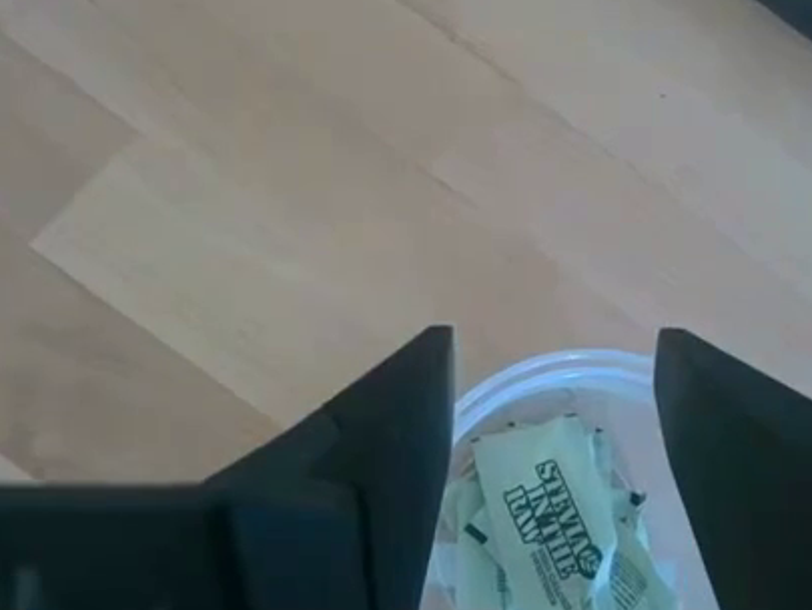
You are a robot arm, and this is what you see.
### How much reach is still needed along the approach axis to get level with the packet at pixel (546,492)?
53 millimetres

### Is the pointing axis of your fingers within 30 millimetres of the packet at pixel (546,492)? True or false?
false

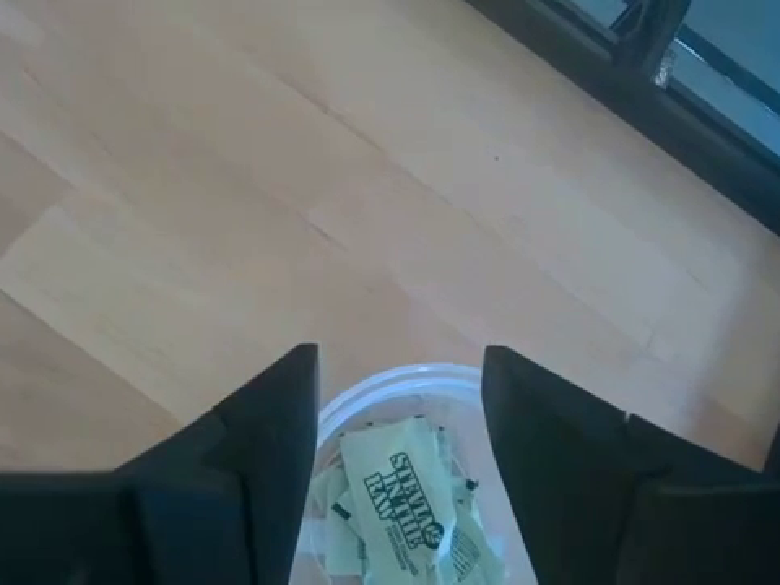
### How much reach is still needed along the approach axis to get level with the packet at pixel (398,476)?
54 millimetres

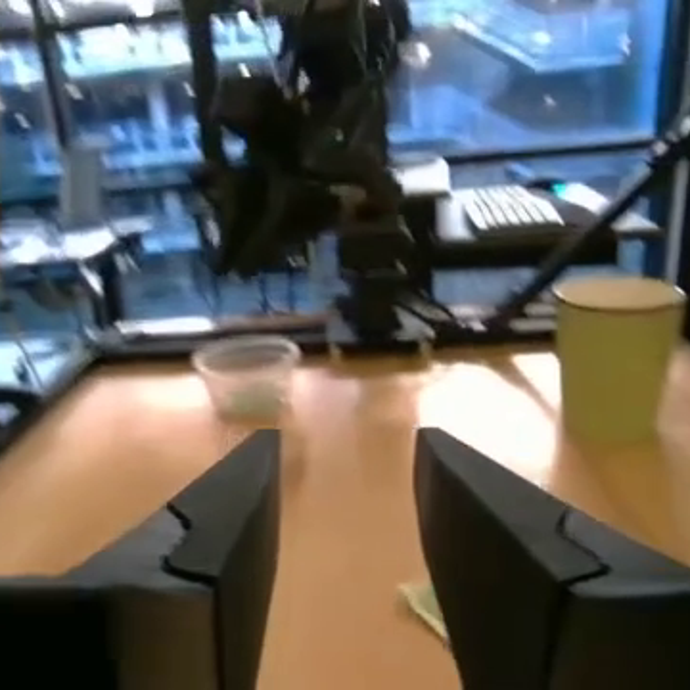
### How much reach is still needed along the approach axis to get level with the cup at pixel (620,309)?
351 millimetres

